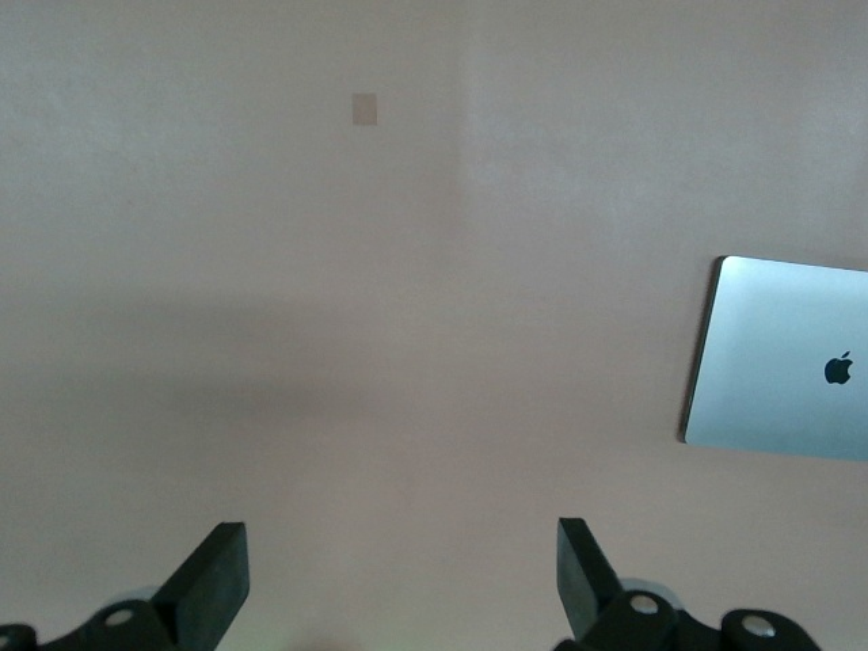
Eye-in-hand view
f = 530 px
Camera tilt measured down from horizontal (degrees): 79 degrees
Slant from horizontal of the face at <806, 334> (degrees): 0 degrees
